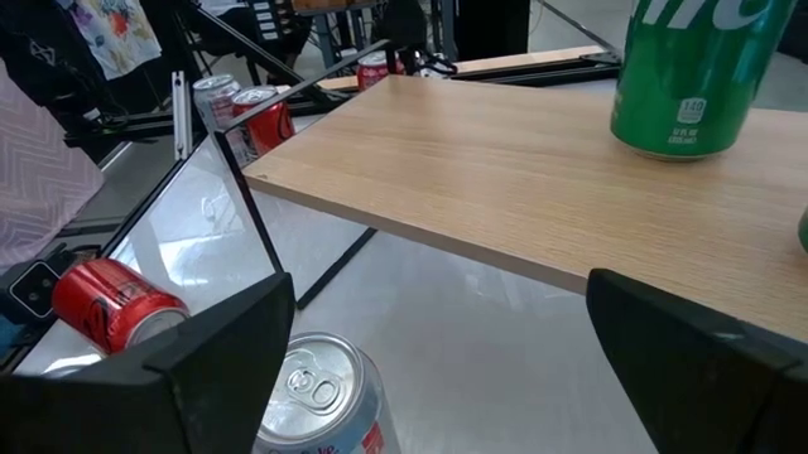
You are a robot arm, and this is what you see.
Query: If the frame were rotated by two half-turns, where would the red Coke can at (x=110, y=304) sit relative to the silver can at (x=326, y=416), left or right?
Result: left
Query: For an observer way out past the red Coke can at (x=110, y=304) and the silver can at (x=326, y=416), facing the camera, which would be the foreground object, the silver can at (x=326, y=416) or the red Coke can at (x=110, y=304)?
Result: the red Coke can
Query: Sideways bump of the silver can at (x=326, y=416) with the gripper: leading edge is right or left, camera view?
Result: left
